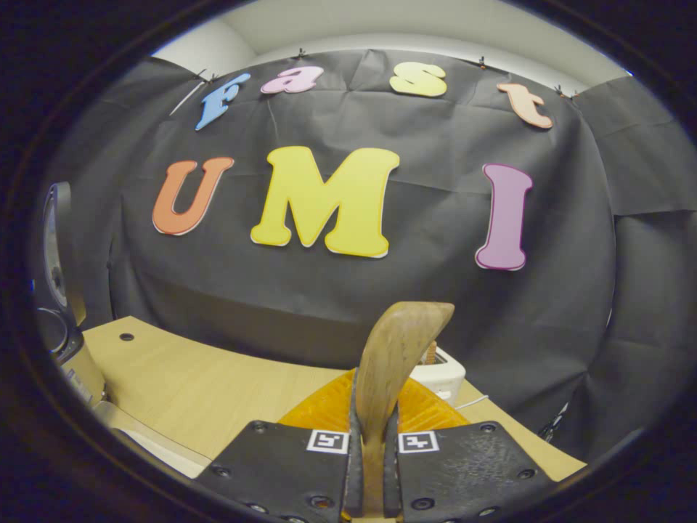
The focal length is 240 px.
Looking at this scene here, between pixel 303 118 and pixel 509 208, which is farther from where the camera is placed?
pixel 303 118

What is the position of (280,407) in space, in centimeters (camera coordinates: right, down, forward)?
(-13.9, 31.0, 36.3)

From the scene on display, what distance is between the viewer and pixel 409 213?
0.531 meters

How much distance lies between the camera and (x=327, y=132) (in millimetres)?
571

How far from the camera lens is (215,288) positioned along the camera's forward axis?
57.0cm

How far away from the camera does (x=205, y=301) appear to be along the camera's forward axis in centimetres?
57.3

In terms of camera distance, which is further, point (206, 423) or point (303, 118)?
point (303, 118)

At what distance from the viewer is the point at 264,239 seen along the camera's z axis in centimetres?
57.1

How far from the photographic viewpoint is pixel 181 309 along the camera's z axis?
0.583 meters

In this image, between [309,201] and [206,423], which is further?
[309,201]

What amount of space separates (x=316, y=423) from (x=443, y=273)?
1.649 feet

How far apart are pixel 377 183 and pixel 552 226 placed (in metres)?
0.491

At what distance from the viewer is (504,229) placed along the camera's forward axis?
1.617 feet

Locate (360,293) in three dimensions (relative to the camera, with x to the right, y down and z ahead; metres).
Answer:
(0.027, 0.082, 0.537)

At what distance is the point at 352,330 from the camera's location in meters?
0.539

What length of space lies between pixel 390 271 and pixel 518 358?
0.463 m

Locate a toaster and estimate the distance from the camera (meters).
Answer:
(443,374), 0.301 meters

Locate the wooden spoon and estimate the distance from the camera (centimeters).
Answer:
(394, 349), 8.2 centimeters

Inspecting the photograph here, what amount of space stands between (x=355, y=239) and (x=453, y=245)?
0.741ft
